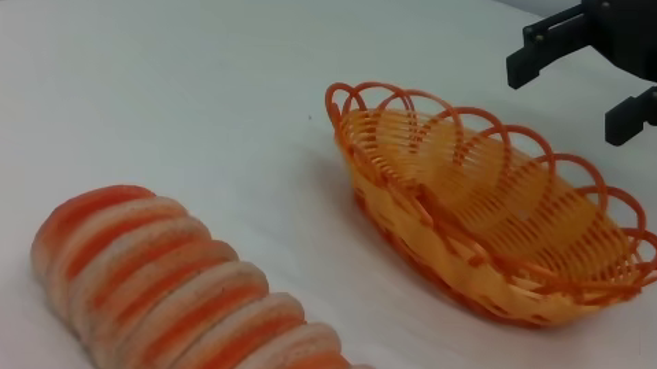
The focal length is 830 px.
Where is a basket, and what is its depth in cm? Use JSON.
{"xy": [491, 198], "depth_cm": 41.7}
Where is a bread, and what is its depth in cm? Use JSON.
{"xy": [210, 324], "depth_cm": 25.7}
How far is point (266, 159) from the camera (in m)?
0.43
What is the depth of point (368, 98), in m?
0.53
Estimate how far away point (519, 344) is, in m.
0.34
